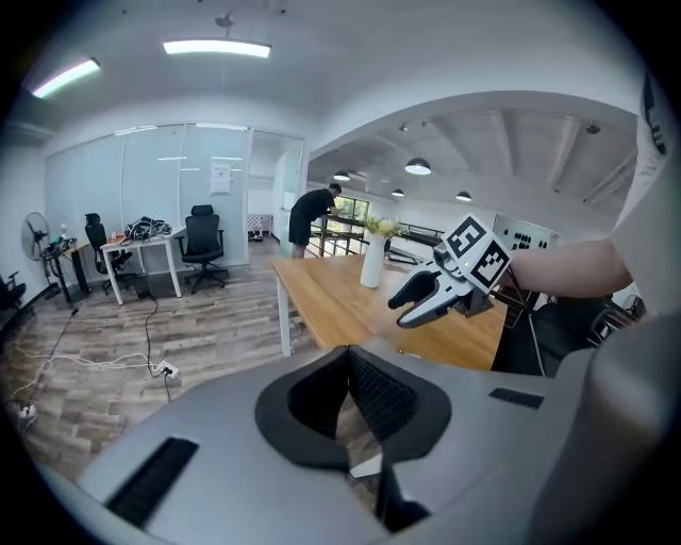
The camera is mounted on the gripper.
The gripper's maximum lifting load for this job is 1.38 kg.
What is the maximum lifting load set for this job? 1.38 kg
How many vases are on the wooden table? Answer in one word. One
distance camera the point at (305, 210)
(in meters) It's about 2.20m away.
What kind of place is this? It looks like an office with desks, chairs and a wood-look floor.
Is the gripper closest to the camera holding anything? No, it does not appear to be holding anything.
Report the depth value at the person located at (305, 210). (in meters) The camera is 2.20m from the person located at (305, 210).
